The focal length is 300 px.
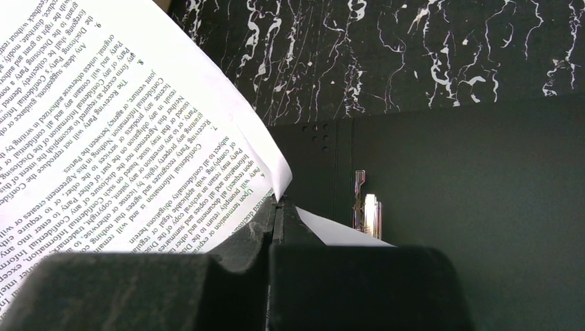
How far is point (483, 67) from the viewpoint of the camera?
314mm

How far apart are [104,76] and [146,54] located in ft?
0.071

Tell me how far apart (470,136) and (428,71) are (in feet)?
0.292

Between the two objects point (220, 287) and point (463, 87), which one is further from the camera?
point (463, 87)

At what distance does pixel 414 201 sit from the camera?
31.9 centimetres

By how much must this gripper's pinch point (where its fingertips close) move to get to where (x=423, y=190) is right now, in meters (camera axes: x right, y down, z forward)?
(0.146, 0.006, 0.168)

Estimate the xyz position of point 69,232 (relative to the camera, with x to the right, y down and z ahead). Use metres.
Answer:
(-0.105, 0.030, 0.138)

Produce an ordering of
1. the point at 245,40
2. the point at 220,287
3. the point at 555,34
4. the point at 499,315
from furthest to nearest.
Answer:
the point at 245,40, the point at 555,34, the point at 499,315, the point at 220,287

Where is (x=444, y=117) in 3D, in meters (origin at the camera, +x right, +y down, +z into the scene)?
(0.164, -0.055, 0.321)

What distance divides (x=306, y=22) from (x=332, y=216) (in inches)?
11.08

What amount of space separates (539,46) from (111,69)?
1.221 ft

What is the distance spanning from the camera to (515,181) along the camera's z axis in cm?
28.1

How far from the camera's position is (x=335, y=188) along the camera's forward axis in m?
0.362

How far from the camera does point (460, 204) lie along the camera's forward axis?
0.298 m

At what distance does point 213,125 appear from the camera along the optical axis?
0.461ft

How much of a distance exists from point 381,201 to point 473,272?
0.109 metres

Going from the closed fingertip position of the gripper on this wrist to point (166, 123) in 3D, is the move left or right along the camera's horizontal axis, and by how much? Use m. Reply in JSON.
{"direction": "left", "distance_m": 0.051}

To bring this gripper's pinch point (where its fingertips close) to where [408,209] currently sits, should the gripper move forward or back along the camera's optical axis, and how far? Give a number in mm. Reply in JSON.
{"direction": "forward", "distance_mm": 170}

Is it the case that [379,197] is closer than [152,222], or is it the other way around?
[152,222]

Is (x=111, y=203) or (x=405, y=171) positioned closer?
(x=111, y=203)

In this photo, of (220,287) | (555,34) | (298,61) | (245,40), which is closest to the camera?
(220,287)

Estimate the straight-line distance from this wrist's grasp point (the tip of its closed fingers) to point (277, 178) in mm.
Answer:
14

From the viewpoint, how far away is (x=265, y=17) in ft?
1.546

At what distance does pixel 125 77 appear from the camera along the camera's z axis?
5.35 inches

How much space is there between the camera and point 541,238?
0.868 feet

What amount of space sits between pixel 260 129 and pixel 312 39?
33.0 centimetres

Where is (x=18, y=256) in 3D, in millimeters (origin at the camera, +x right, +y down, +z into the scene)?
(-125, 40, 135)
